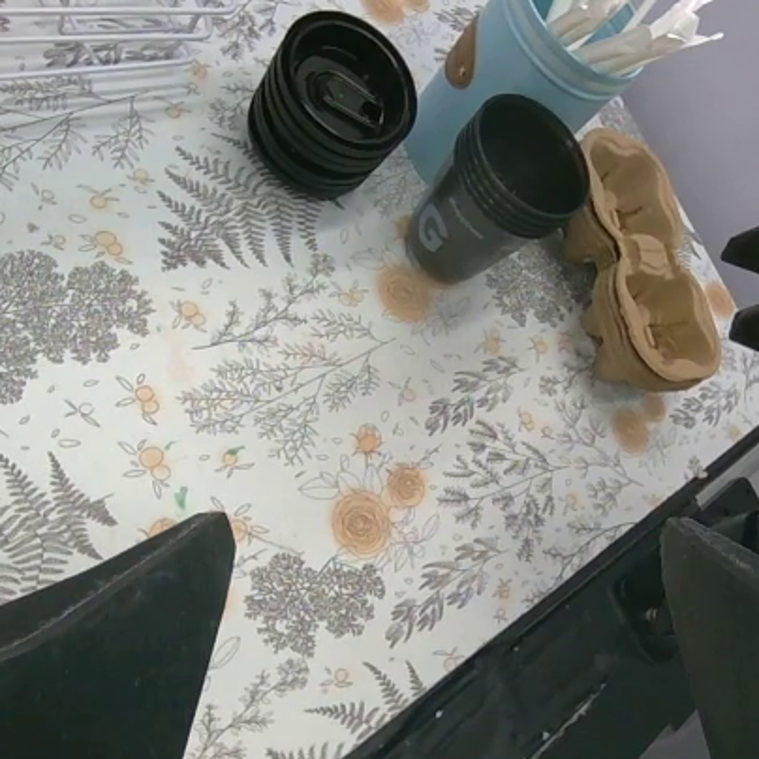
finger-to-black cup seen at (463, 215) gap: 36.1 centimetres
